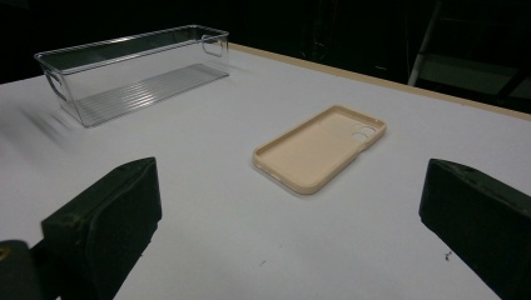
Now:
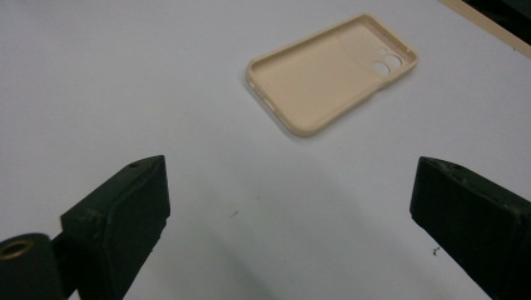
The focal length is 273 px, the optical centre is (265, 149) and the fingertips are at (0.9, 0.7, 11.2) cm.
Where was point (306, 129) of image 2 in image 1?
[309, 186]
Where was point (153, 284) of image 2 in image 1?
out of view
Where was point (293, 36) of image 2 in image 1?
[284, 129]
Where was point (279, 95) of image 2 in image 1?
[282, 168]
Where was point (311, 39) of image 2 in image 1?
[298, 128]
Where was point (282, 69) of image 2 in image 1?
[280, 151]
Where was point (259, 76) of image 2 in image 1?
[264, 158]
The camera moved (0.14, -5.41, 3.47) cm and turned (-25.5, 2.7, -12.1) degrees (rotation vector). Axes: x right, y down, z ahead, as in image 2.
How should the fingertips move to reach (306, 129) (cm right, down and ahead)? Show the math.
In image 1: (309, 186)
Lens distortion: small
Corrected for the turn = (309, 186) rotated by (25.5, -2.7, 12.1) degrees = (301, 70)
Parallax in y = 70 - 129 = -59 px
Pixels from centre = 70 - 149 = -79 px
Depth = (focal length * move down - pixels from centre * move ahead) / parallax = (273 * (-5.41) - (-79) * 3.47) / (-59) = (-1476.93 - (-274.13)) / (-59) = -1202.8 / (-59) = 20.4 cm
Right of the camera = (x - centre x) * depth / focal length = (306 - 265) * 20.4 / 273 = 3.1 cm
Down from the camera = (y - centre y) * depth / focal length = (129 - 149) * 20.4 / 273 = -1.5 cm
From the fingertips = (right, down, depth) - fingertips = (3.1, -1.5, 20.4) - (0.9, 0.7, 11.2) = (2.2, -2.2, 9.2) cm
Would the fingertips close on that exact spot? no
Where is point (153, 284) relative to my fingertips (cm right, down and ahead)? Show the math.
In image 1: out of view, so can't triangulate
Depth: about 14.8 cm
Right of the camera = (x - centre x) * depth / focal length = (153 - 265) * 14.8 / 273 = -6.1 cm
Down from the camera = (y - centre y) * depth / focal length = (284 - 149) * 14.8 / 273 = 7.3 cm
From the fingertips = (right, down, depth) - fingertips = (-6.1, 7.3, 14.8) - (0.9, 0.7, 11.2) = (-7.0, 6.6, 3.6) cm
Would the fingertips close on that exact spot? no
